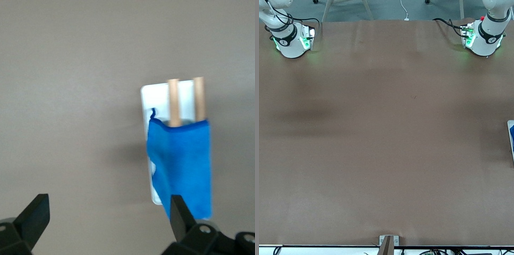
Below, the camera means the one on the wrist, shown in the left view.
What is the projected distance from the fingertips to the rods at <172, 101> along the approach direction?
113 millimetres
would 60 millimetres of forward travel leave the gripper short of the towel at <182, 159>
yes
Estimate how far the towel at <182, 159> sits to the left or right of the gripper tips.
right by 94 millimetres
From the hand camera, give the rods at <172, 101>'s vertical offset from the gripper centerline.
up by 90 millimetres
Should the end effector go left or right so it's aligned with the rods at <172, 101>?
right
